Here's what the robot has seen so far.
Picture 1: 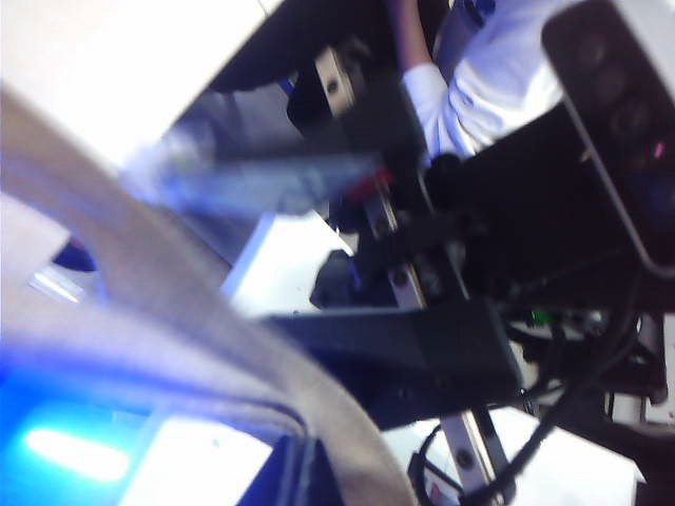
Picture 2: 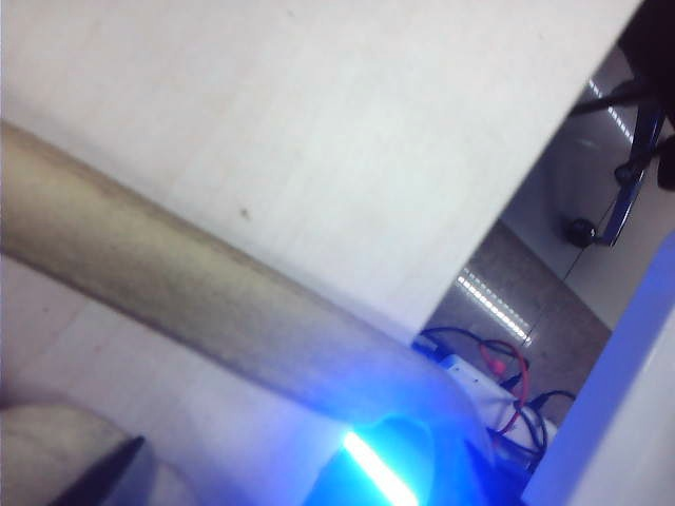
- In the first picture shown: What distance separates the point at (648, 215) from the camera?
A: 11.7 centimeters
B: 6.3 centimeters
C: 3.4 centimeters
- A
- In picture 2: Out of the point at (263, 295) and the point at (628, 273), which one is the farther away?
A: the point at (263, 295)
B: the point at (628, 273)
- B
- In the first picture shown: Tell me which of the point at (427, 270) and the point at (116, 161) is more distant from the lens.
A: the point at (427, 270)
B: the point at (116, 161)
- B
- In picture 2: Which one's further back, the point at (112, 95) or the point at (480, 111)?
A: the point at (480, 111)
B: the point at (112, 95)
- A
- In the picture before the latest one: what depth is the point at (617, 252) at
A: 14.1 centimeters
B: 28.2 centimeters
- A
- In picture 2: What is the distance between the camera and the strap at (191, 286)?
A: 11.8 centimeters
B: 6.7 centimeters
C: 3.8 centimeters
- A
